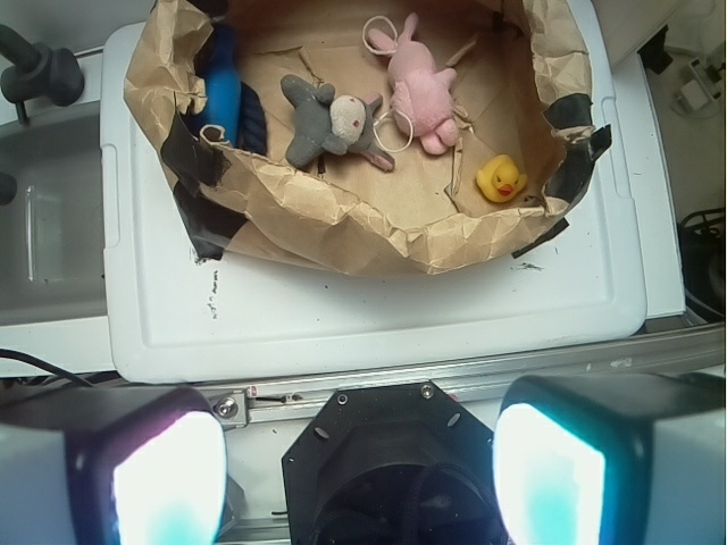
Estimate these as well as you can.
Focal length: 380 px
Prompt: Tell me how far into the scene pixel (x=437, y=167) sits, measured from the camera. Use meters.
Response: 0.288 m

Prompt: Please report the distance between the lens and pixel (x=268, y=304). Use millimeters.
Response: 280 mm

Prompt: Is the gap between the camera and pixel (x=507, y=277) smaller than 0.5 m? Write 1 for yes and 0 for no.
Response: 1

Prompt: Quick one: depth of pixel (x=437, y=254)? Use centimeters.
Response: 18.8 cm

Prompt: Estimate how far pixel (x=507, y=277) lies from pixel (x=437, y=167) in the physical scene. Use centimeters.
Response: 10.0 cm

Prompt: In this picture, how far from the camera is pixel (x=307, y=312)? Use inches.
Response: 11.0 in

